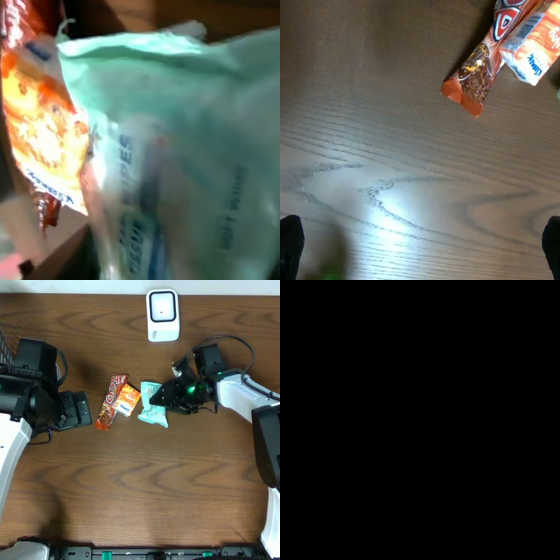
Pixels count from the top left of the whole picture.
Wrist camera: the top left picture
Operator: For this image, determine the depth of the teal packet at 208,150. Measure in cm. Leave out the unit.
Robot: 6.0
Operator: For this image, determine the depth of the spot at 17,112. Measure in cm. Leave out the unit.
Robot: 13.5
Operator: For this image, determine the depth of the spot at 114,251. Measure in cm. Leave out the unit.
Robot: 7.5
